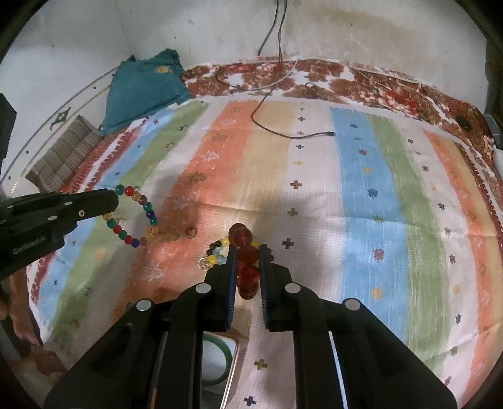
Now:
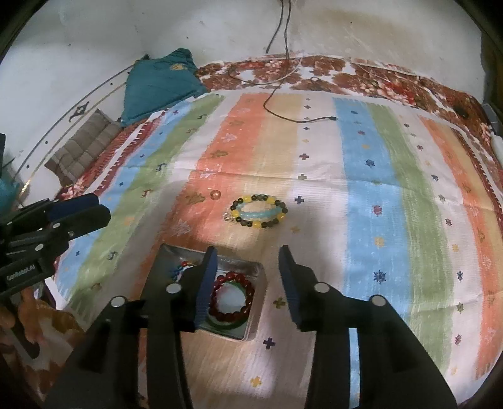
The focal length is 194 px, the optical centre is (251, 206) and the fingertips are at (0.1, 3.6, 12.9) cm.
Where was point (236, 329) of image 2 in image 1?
[216, 386]
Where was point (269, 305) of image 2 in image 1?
[250, 366]
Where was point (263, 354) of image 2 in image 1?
out of view
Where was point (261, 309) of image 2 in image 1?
[240, 369]
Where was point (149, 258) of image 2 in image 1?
[121, 302]
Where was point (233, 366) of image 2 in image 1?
out of view
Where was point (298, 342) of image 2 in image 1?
[278, 402]
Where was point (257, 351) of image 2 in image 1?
[237, 407]
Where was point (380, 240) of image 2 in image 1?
[378, 291]
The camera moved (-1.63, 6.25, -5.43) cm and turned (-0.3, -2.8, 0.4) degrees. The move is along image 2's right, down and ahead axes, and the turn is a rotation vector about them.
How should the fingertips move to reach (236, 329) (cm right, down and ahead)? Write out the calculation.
Same point in image 1: (216, 386)
Lens distortion: too large to triangulate
Depth ~ 21.4 cm
Right of the camera ~ -1.8 cm
Down from the camera ~ 16.1 cm
Offset = (right, down, depth) - fingertips = (-1.8, 16.1, 21.4) - (0.1, 3.6, 12.9) = (-1.9, 12.5, 8.5) cm
Between the fingers? no
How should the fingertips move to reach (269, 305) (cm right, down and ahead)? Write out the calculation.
Same point in image 1: (250, 366)
Lens distortion: too large to triangulate
Depth ~ 22.9 cm
Right of the camera ~ 2.4 cm
Down from the camera ~ 13.0 cm
Offset = (right, down, depth) - fingertips = (2.4, 13.0, 22.9) - (0.1, 3.6, 12.9) = (2.3, 9.4, 10.0) cm
Between the fingers? no
